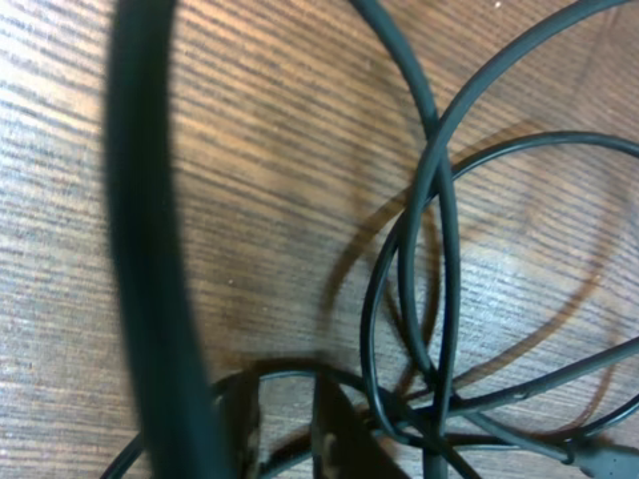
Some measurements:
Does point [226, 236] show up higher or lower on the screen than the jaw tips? higher
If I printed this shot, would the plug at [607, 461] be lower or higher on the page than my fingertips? lower
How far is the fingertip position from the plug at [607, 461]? 140 millimeters
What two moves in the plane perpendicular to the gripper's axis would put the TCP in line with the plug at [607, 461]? 117 millimeters right, 69 millimeters down
